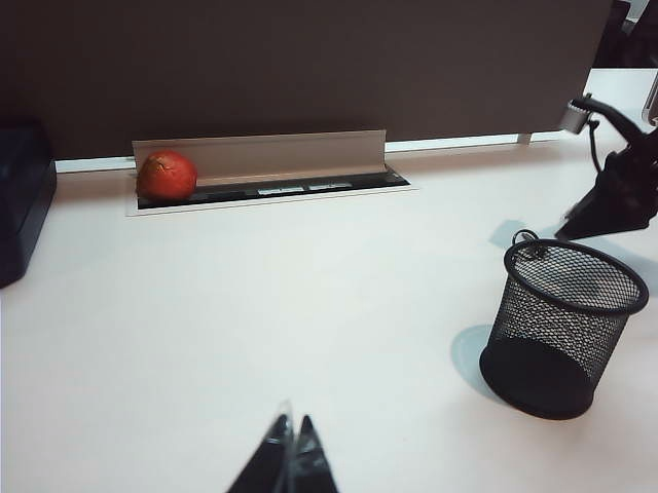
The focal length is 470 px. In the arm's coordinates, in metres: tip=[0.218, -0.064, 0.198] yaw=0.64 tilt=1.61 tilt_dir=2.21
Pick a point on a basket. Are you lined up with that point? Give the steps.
Basket: at (564, 313)
Going straight down, the gripper lands: below the picture
Error right in the picture ≈ 0.146 m
Error up in the picture ≈ 0.169 m
Picture right, in the arm's axes = (cos(yaw), sin(yaw)) = (cos(0.64), sin(0.64)) = (0.802, 0.597)
Picture up, in the arm's axes = (-sin(yaw), cos(yaw)) = (-0.597, 0.802)
Move = error right * picture right + error up * picture up = 0.146 * (0.802, 0.597) + 0.169 * (-0.597, 0.802) = (0.016, 0.223) m
New position = tip + move = (0.218, -0.064) + (0.016, 0.223) = (0.234, 0.159) m
Length of the move = sqrt(0.016^2 + 0.223^2) = 0.224 m
Lined up (within 0.02 m)? 0.224 >= 0.02, so no
